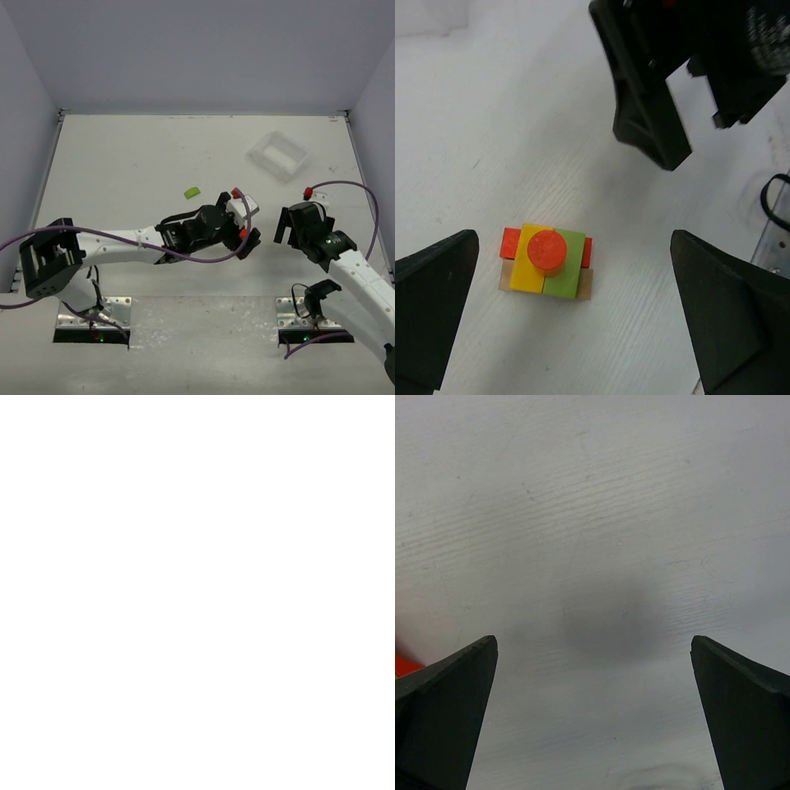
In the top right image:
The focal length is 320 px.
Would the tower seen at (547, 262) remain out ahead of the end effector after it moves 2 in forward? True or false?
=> False.
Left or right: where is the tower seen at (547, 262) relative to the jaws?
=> Left!
